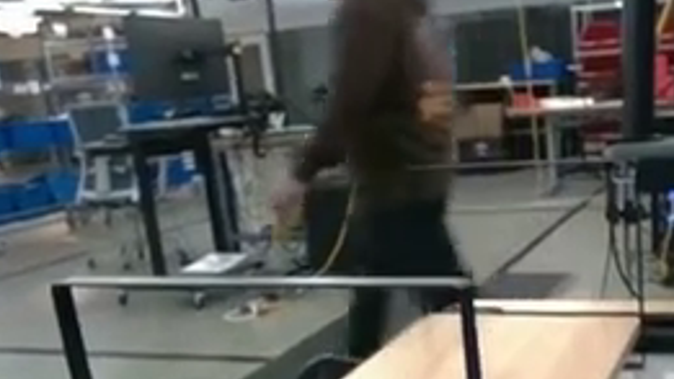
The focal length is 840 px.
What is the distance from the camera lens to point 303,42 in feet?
14.091

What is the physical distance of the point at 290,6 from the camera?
14.431 feet

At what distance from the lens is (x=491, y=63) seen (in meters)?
4.182

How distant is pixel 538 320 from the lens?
678 mm

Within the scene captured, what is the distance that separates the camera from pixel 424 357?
601 millimetres
